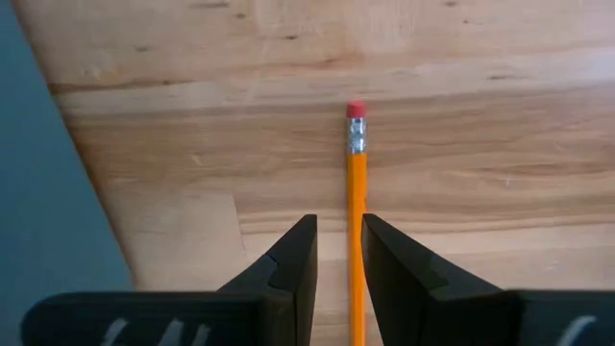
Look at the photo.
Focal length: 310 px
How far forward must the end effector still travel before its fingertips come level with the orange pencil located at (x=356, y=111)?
~0.03 m
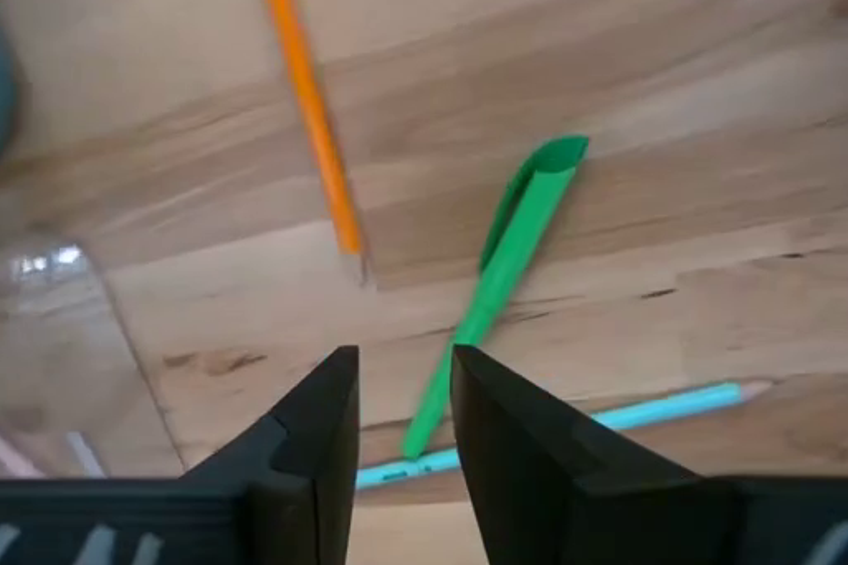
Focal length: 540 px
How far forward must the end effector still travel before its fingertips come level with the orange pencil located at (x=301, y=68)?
~0.10 m
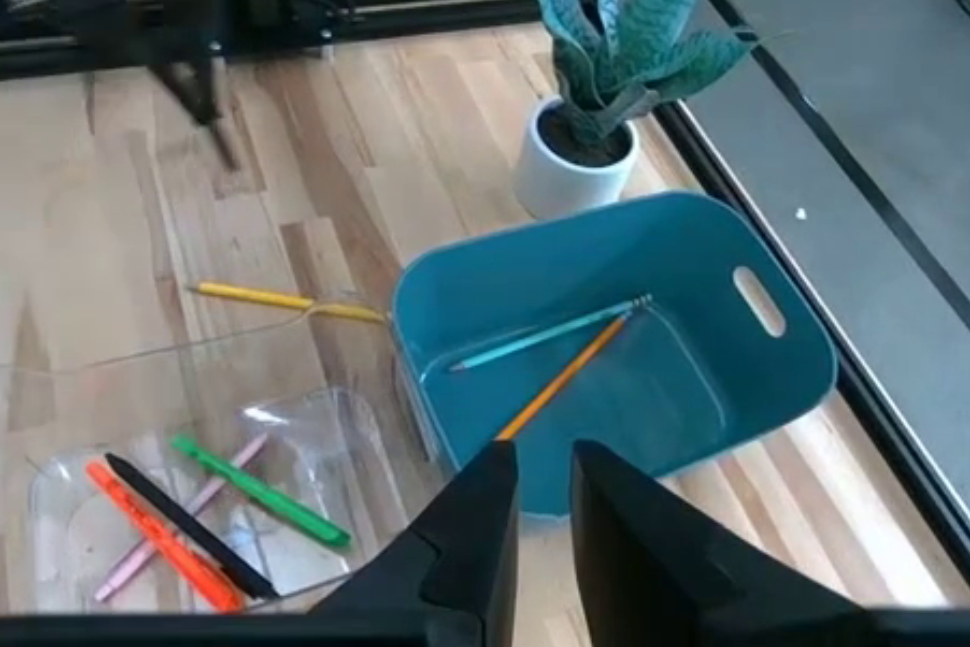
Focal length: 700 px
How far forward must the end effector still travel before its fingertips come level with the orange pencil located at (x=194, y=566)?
~0.27 m
